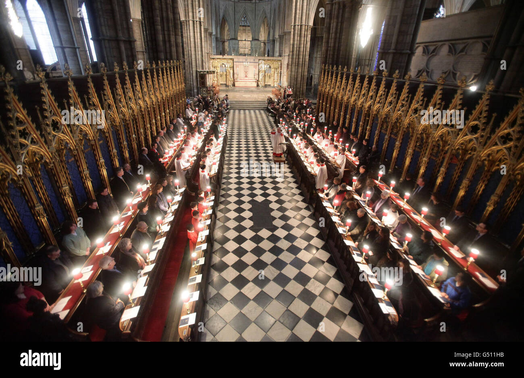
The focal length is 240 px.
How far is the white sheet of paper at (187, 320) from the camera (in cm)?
455.1
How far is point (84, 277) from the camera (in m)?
4.785
